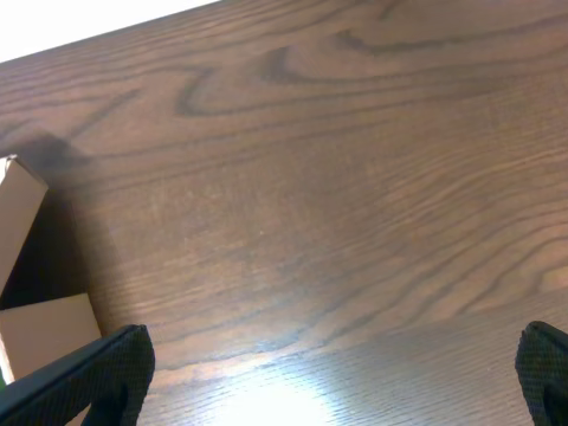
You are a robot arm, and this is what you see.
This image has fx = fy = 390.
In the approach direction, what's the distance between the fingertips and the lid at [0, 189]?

21.1 cm

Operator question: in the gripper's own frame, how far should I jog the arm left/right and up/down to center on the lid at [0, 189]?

left: 26.8 cm, down: 4.0 cm

